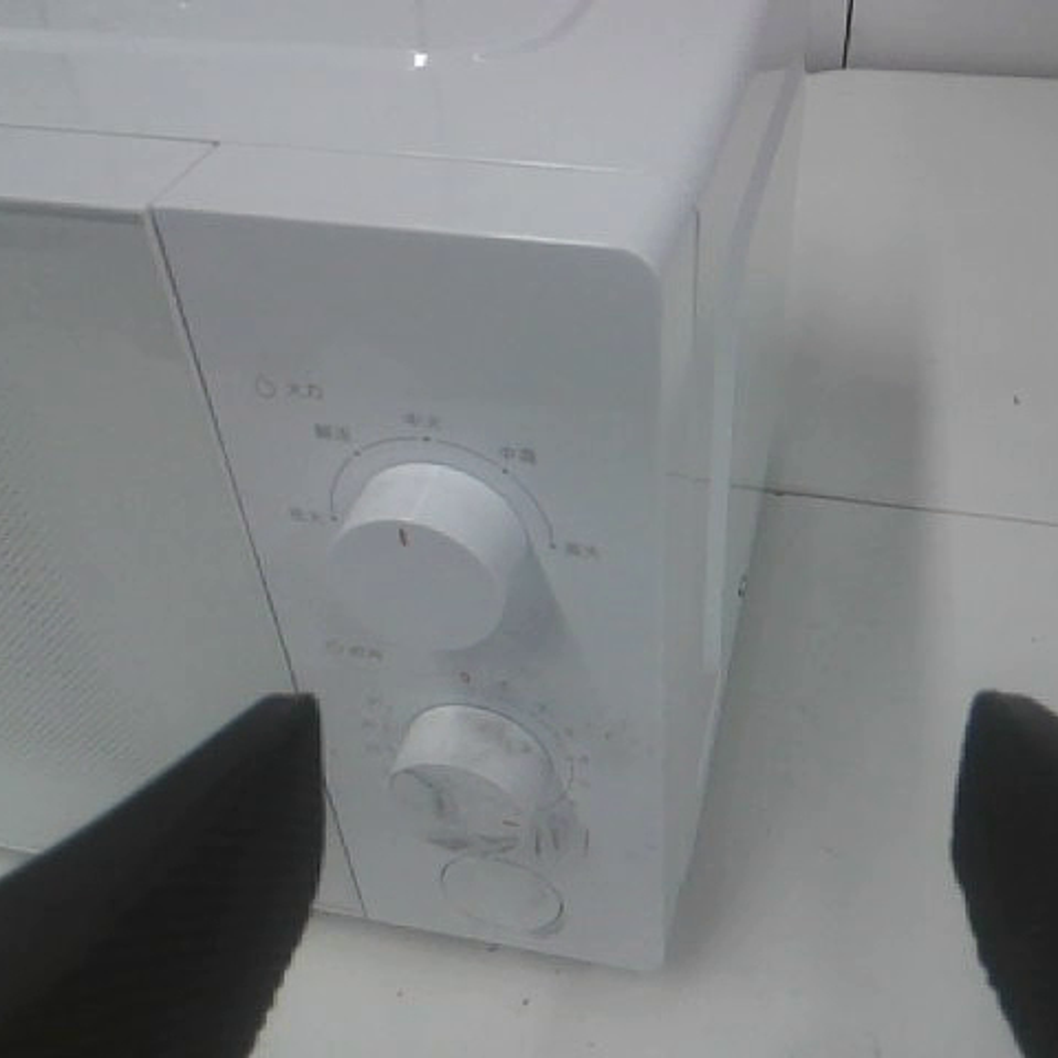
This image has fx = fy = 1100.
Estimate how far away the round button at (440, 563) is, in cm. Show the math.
Physical size ≈ 3.5 cm
Edge pixels: (346, 516), (507, 597)
Apparent size = √((507 − 346)² + (597 − 516)²) = 180 px
Distance = focal length × physical size / apparent size = 1100 × 3.5 / 180 = 21.4 cm
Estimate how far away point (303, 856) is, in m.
0.112
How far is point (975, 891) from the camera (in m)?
0.116
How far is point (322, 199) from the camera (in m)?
0.196
